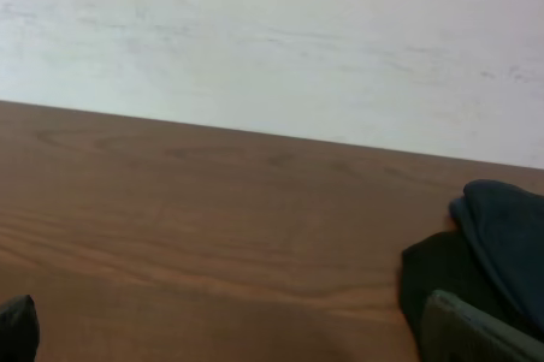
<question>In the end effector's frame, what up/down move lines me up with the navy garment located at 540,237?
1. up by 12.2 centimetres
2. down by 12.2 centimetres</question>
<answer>2.</answer>
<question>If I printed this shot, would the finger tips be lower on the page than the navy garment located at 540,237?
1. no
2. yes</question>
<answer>2.</answer>
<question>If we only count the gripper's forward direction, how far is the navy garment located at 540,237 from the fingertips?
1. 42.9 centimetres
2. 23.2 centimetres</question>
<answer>2.</answer>
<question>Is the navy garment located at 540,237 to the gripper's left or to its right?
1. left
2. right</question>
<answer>2.</answer>
